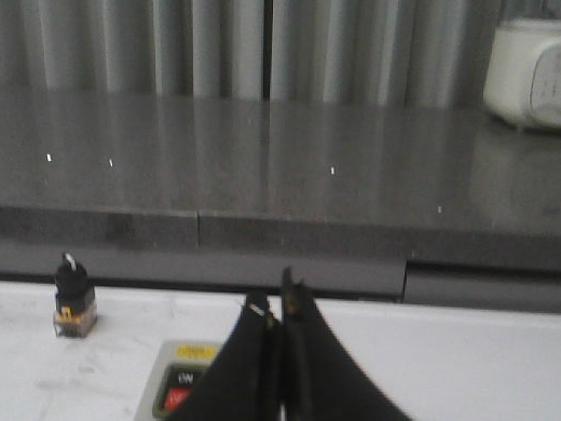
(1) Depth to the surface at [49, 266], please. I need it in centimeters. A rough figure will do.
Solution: approximately 60 cm
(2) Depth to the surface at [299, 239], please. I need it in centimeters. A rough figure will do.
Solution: approximately 56 cm
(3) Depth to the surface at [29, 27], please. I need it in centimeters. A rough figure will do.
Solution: approximately 114 cm
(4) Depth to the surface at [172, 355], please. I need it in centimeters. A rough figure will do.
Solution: approximately 41 cm
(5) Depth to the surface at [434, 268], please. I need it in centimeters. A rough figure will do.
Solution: approximately 59 cm
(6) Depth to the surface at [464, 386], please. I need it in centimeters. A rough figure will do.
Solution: approximately 47 cm
